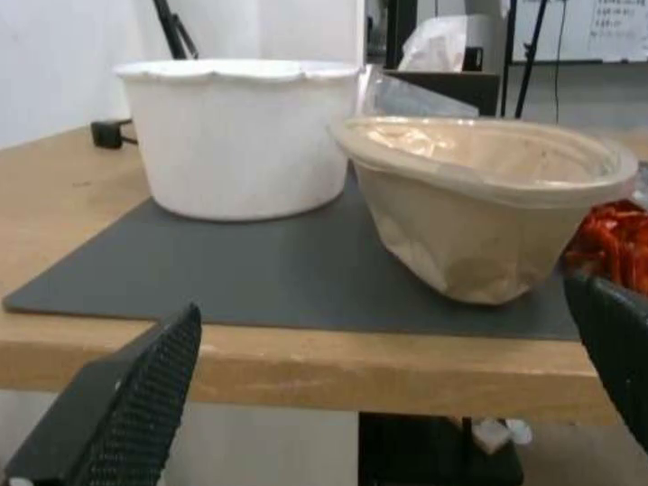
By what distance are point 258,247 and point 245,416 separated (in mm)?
795

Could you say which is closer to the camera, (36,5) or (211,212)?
(211,212)

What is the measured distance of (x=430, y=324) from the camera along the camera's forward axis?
0.240 metres

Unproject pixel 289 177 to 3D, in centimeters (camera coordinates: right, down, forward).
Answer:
(-2.9, -4.1, 37.1)

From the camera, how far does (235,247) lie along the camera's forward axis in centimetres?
33.1

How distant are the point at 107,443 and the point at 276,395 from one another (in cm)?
15.0

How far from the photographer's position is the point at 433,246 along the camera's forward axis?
0.774 feet

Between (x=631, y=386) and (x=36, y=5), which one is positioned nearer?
(x=631, y=386)

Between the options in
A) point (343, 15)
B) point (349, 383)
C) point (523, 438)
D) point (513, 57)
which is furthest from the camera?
point (513, 57)

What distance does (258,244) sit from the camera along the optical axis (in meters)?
0.335

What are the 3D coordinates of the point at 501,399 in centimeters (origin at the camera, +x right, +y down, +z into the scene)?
(8.7, 5.8, 20.9)

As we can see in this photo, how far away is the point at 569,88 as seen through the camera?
260.5 centimetres

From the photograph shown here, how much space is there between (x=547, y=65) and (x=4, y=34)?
2.483 metres

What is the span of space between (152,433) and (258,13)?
786 millimetres

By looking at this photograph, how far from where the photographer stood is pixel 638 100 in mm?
2574

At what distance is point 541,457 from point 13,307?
4.504 ft

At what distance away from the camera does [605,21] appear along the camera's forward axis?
2.337m

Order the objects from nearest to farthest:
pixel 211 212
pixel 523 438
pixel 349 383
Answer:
pixel 349 383 → pixel 211 212 → pixel 523 438

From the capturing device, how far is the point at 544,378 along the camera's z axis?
0.204 meters

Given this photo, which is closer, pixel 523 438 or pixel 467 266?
pixel 467 266

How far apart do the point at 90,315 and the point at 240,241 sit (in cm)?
11.7

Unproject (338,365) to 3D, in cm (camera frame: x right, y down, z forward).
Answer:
(0.8, 4.6, 21.6)

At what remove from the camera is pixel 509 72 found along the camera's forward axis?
2.534m
